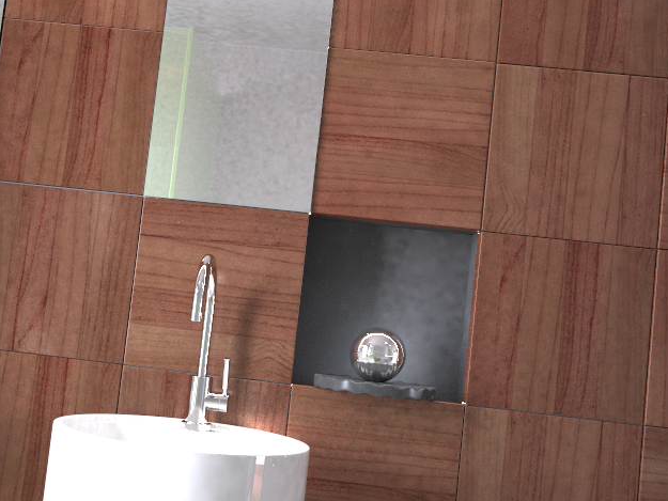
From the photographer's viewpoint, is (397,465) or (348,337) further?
(348,337)

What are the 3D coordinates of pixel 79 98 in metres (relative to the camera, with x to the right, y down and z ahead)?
(-0.49, -0.29, 1.78)

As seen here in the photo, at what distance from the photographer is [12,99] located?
178 cm

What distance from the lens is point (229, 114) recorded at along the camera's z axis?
1.78 meters

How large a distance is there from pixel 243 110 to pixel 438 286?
512mm

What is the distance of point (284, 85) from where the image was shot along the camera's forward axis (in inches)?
70.2

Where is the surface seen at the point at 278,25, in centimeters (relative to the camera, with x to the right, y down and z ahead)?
(-11, -43, 179)

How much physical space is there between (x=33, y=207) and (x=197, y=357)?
423 mm

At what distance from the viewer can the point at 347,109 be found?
179cm

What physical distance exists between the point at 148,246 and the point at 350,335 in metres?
0.43

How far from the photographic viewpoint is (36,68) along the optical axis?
5.85 feet

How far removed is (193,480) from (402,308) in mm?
675

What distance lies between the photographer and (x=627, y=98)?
1796 mm

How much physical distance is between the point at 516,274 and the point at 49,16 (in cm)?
101

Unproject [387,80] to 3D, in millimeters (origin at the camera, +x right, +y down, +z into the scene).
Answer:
(99, -319, 1794)

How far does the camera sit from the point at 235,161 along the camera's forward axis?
1.77 metres

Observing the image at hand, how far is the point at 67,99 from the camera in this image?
70.1 inches

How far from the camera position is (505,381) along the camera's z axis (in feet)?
5.74

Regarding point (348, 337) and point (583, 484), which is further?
point (348, 337)

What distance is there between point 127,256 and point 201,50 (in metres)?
0.42
